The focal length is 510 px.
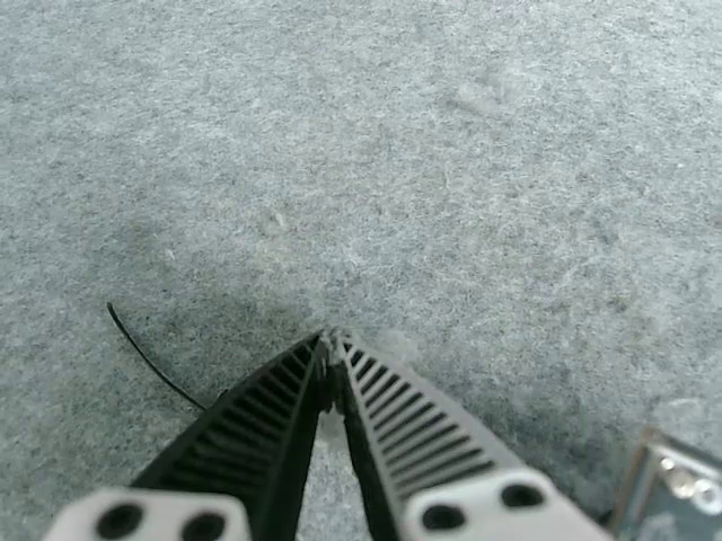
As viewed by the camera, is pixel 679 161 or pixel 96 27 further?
pixel 96 27

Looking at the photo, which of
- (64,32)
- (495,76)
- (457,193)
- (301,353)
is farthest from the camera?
(64,32)

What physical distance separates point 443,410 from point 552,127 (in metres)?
0.234

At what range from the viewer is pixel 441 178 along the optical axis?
0.879 feet

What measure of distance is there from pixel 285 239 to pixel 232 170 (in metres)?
0.055

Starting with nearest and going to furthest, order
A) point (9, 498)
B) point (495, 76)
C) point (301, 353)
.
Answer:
point (301, 353)
point (9, 498)
point (495, 76)

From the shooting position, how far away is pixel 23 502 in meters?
0.191

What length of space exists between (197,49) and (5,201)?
14.7cm

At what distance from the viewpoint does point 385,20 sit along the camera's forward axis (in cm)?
33.8

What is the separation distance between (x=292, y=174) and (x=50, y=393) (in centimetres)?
15.0

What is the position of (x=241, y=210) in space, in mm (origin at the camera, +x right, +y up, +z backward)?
(-61, 30, -260)

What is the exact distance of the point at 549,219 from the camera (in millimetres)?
253

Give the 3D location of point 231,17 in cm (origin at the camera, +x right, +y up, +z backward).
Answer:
(-8.8, 16.9, -34.4)

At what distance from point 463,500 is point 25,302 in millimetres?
236

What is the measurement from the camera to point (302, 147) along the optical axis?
0.924ft

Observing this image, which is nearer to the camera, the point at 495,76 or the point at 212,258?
the point at 212,258

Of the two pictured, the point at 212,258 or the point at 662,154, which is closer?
the point at 212,258

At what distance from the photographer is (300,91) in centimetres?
30.5

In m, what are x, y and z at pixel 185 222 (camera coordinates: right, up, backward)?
(-0.089, 0.023, -0.257)

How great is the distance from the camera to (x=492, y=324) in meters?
0.224

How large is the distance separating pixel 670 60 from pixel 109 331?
35.1 centimetres

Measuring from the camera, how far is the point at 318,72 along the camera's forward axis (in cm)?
31.4

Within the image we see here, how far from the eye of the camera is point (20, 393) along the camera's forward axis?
8.38 inches
